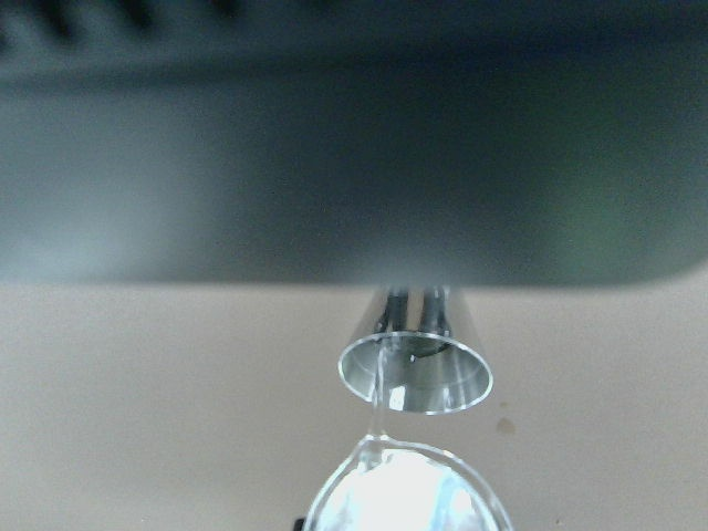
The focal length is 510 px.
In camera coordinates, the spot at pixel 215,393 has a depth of 40.1 cm.
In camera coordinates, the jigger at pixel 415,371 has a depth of 18.7 cm.
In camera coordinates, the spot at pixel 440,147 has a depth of 12.4 cm.
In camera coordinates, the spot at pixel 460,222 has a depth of 9.4 cm.
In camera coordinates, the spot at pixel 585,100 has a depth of 7.2 cm.
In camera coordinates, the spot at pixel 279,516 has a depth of 44.5 cm.
